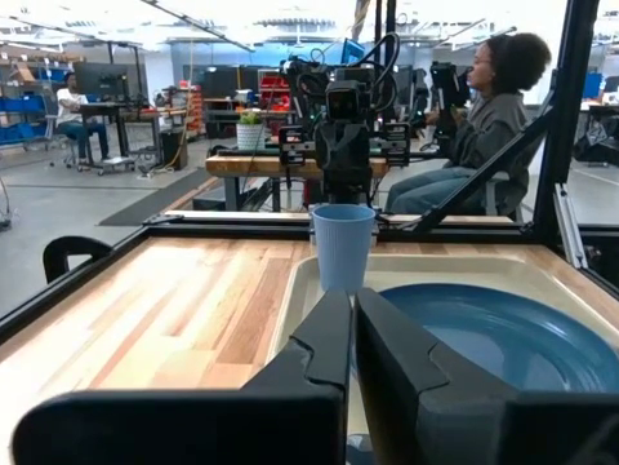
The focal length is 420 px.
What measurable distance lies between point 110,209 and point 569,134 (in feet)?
13.485

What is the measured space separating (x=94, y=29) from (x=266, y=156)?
450.7 centimetres

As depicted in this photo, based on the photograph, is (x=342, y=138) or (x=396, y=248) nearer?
(x=342, y=138)

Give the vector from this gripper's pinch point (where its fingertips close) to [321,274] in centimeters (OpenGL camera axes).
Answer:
(0.3, -3.6, -45.2)

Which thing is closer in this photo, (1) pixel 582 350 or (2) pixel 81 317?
(1) pixel 582 350

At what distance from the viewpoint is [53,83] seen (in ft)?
16.749

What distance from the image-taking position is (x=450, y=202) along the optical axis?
2.395 feet

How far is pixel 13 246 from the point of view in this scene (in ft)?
10.523

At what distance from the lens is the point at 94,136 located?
5.608m

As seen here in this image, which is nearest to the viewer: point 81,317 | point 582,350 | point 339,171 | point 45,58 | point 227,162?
point 582,350

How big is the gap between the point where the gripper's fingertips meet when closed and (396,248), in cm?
62.8

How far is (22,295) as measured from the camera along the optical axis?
2.440 m

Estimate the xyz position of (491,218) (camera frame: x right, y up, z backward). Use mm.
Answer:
(363, 27, -816)

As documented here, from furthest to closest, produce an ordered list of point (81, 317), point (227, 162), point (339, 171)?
1. point (227, 162)
2. point (339, 171)
3. point (81, 317)

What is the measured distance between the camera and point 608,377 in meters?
0.339

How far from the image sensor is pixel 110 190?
15.679 feet

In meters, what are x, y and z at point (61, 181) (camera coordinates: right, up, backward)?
(-3.031, 0.622, -5.175)

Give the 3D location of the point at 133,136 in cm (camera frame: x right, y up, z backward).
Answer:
(-242.4, 132.6, -583.3)

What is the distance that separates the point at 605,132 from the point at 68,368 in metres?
1.061

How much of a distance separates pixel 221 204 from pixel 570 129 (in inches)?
82.41

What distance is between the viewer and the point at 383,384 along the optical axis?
7.4 centimetres

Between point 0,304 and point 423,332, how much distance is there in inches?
113.21

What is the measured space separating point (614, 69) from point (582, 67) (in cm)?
461.9

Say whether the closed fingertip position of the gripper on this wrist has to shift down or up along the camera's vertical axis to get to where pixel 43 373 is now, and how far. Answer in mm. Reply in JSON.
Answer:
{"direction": "down", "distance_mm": 117}

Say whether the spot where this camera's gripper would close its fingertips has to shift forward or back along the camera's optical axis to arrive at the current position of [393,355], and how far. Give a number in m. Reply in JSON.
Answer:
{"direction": "back", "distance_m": 0.040}

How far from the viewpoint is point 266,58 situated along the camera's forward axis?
4907 mm

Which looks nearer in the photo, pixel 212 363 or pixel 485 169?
pixel 212 363
